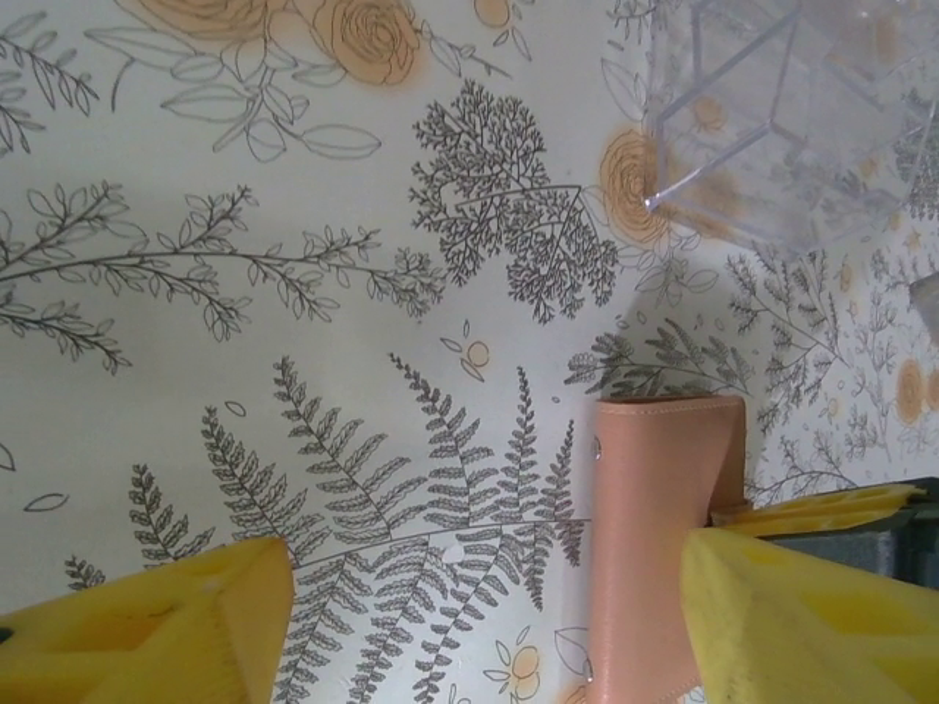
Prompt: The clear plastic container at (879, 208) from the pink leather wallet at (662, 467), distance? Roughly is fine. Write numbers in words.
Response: two hundred thirty-three millimetres

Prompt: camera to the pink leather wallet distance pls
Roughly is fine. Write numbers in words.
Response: one hundred eighty-seven millimetres

